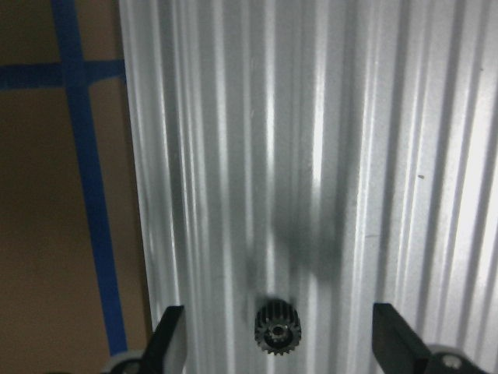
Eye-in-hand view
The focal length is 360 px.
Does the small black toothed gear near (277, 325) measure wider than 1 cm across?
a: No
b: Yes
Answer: b
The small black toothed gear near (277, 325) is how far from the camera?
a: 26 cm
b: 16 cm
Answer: b
